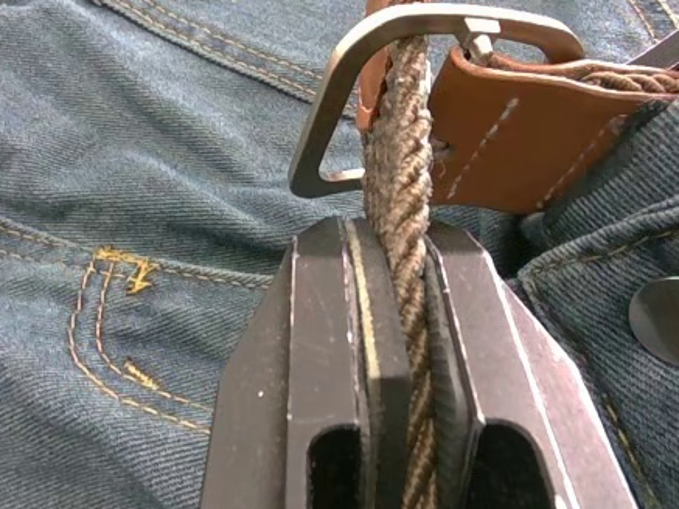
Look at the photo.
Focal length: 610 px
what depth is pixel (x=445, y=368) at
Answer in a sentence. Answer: Measured from the camera, pixel (x=445, y=368) is 6.4 centimetres away.
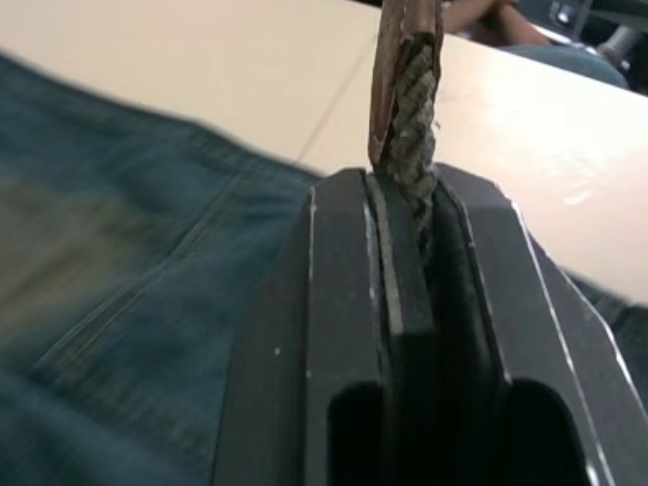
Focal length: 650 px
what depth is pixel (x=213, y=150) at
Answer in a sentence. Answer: Measured from the camera, pixel (x=213, y=150) is 35.4 centimetres away.
